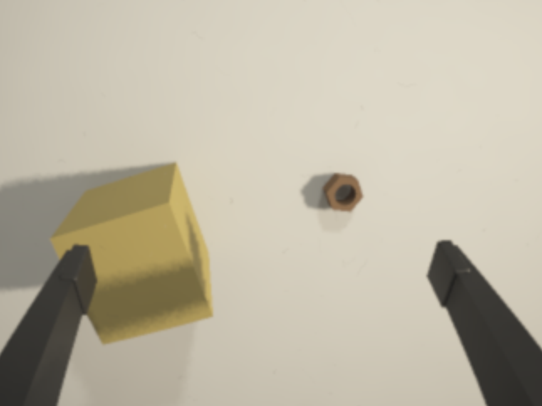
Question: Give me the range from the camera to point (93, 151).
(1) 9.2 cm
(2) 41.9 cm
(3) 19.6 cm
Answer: 3

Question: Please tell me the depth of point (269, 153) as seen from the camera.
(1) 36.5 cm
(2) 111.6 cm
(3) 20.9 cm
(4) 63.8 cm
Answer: 3

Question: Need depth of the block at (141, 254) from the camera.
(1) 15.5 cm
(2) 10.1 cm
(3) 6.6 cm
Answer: 1

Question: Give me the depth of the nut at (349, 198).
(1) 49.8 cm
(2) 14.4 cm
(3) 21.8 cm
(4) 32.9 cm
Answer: 3

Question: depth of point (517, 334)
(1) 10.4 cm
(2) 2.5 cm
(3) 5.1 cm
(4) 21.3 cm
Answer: 1

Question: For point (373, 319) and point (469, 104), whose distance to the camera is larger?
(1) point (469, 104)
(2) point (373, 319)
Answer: 2

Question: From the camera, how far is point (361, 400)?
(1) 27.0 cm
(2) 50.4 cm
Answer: 1

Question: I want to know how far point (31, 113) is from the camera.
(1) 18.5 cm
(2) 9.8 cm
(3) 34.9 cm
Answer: 1

